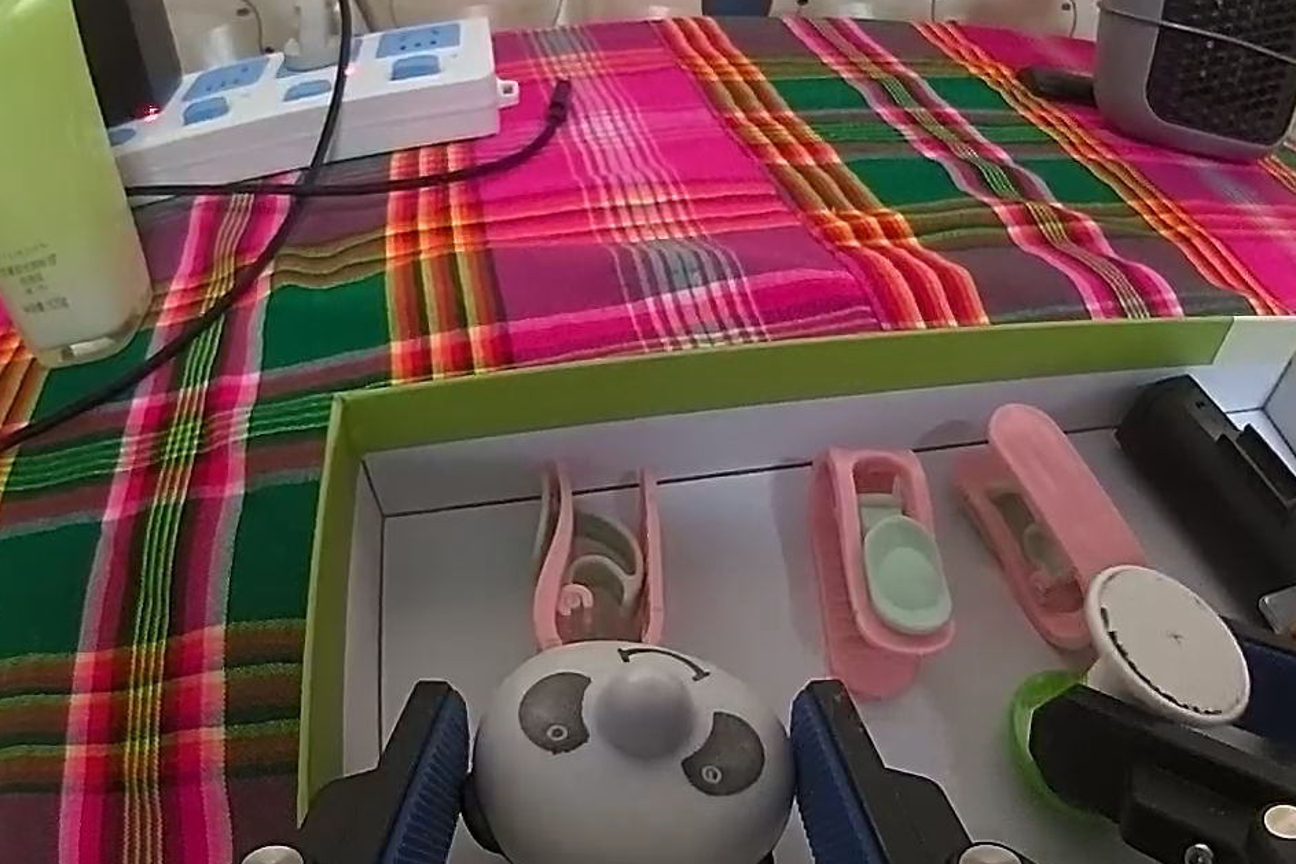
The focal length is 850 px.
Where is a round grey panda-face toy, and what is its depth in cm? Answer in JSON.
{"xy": [630, 778], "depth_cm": 10.5}
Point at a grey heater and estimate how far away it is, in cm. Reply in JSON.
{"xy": [1207, 22], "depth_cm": 25.7}
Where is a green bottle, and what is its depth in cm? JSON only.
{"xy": [25, 132], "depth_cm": 16.2}
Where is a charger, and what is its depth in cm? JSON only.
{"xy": [129, 37], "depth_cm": 24.4}
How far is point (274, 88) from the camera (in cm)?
27.8
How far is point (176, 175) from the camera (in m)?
0.265
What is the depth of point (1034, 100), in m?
0.334
